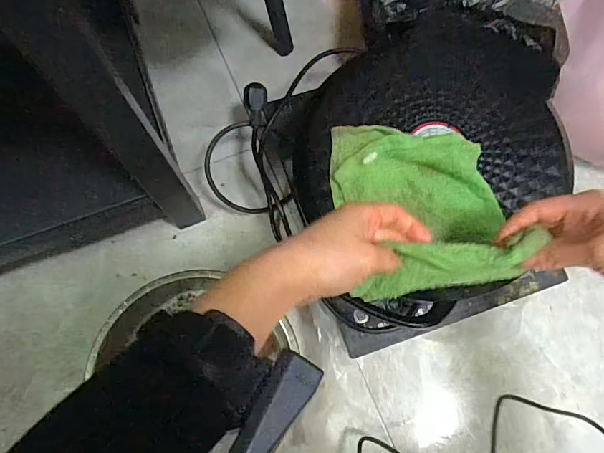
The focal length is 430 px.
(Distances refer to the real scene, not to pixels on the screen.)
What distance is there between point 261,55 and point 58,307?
0.46 meters

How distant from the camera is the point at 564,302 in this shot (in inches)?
21.70

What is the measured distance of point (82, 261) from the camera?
0.58 metres

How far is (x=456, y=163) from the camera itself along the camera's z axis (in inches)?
16.32

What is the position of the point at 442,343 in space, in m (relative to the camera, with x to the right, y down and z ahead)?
(0.177, 0.147, 0.536)

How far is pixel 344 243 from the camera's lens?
0.957 feet

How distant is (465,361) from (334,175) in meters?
0.29

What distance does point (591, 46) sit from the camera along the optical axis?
1.664 ft

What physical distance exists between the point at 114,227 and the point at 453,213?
1.440ft

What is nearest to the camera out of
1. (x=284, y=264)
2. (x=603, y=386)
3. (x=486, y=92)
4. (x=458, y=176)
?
(x=284, y=264)

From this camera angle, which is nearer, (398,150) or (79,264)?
(398,150)

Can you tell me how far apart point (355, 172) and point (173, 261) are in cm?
28.7

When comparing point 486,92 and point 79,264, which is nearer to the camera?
point 486,92

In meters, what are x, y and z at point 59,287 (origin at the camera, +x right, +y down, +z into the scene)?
(-0.309, 0.078, 0.567)

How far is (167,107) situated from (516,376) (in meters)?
0.60

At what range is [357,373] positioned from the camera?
0.53 meters

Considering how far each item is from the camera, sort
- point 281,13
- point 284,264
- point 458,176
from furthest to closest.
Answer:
1. point 281,13
2. point 458,176
3. point 284,264

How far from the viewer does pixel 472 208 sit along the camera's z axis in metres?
0.42

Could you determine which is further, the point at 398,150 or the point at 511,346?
the point at 511,346

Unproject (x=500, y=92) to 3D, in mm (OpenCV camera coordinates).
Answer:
(216, -145, 462)

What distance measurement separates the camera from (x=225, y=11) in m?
0.72

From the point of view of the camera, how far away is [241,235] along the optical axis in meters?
0.59

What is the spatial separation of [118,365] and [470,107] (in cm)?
40.9
